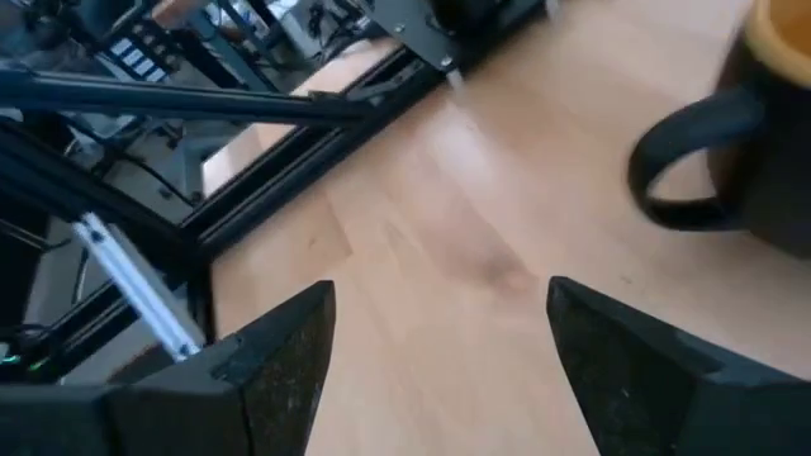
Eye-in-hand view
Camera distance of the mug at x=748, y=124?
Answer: 141 mm
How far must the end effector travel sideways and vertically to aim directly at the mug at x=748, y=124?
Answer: 109 mm to the right, 40 mm up
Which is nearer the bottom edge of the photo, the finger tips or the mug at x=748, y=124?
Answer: the finger tips
